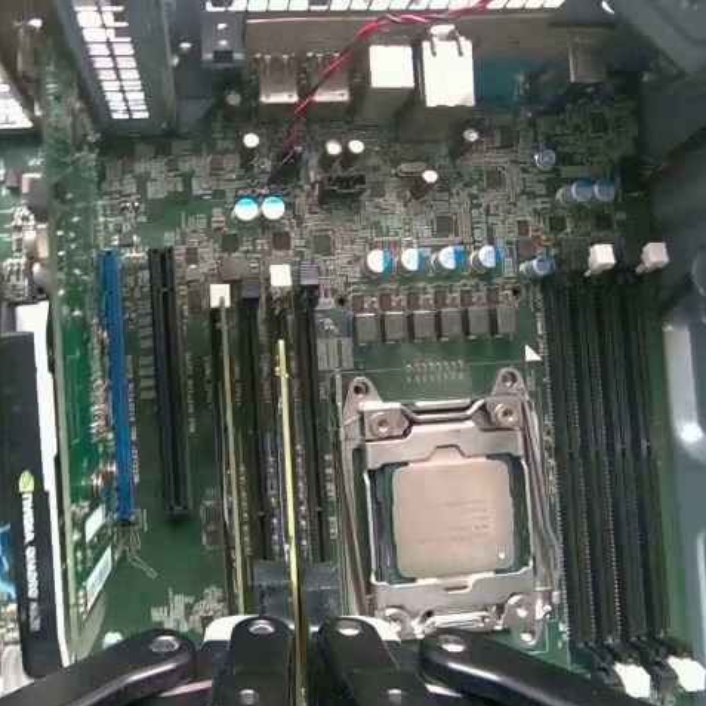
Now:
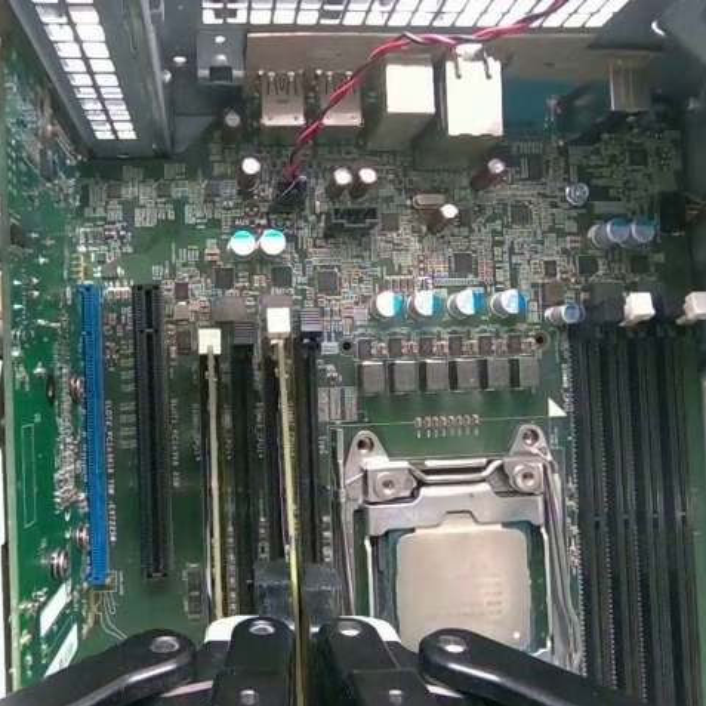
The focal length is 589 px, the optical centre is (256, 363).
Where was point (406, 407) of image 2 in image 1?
[396, 355]
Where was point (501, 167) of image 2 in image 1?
[475, 136]
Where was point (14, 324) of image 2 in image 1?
[59, 269]
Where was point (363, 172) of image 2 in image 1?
[352, 143]
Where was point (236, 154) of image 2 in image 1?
[236, 131]
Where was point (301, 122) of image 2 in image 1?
[295, 99]
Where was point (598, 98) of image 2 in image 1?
[560, 72]
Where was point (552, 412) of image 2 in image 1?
[529, 356]
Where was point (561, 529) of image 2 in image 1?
[540, 461]
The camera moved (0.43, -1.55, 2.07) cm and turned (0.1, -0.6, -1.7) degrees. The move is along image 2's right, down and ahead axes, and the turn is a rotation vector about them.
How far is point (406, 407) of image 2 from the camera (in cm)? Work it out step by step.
In image 1: (396, 355)
Lens distortion: small
Corrected for the turn = (396, 355) rotated by (-0.1, 0.6, 1.7) degrees = (403, 360)
Disparity in y = 360 - 407 = -47 px
Pixels from centre = 360 - 363 = -3 px
Depth = (focal length · move down - pixels from centre · move ahead) / disparity = (589 · (-1.55) - (-3) · 2.07) / (-47) = (-912.95 - (-6.21)) / (-47) = -906.74 / (-47) = 19.3 cm
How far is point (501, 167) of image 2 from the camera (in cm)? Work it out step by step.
In image 1: (475, 136)
Lens distortion: small
Corrected for the turn = (475, 136) rotated by (-0.1, 0.6, 1.7) degrees = (489, 143)
Disparity in y = 143 - 167 = -24 px
Pixels from centre = 143 - 363 = -220 px
Depth = (focal length · move down - pixels from centre · move ahead) / disparity = (589 · (-1.55) - (-220) · 2.07) / (-24) = (-912.95 - (-455.4)) / (-24) = -457.55 / (-24) = 19.1 cm
